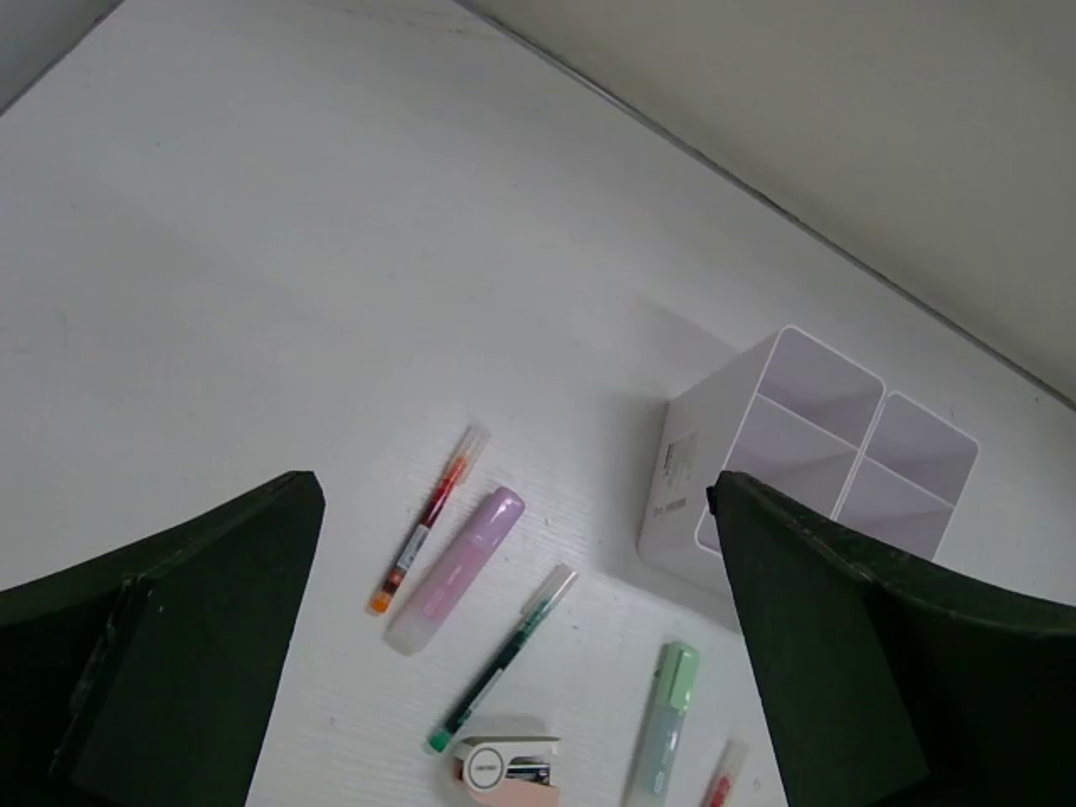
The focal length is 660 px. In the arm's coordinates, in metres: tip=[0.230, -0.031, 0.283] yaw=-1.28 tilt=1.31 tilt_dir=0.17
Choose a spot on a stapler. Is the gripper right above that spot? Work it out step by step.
Stapler: pixel (506, 772)
Going straight down, the gripper lands at: (340, 610)
Error right in the picture ≈ 0.100 m
Error up in the picture ≈ -0.088 m
Picture right, in the arm's axes = (cos(yaw), sin(yaw)) = (cos(-1.28), sin(-1.28)) = (0.287, -0.958)
Picture up, in the arm's axes = (-sin(yaw), cos(yaw)) = (0.958, 0.287)
Move = error right × picture right + error up × picture up = 0.100 × (0.287, -0.958) + (-0.088) × (0.958, 0.287) = (-0.056, -0.121) m
Target = tip + move = (0.230, -0.031) + (-0.056, -0.121) = (0.174, -0.152) m
Distance to move = √((-0.056)² + (-0.121)²) = 0.133 m
Lined up (within 0.02 m)? 0.133 ≥ 0.02, so no
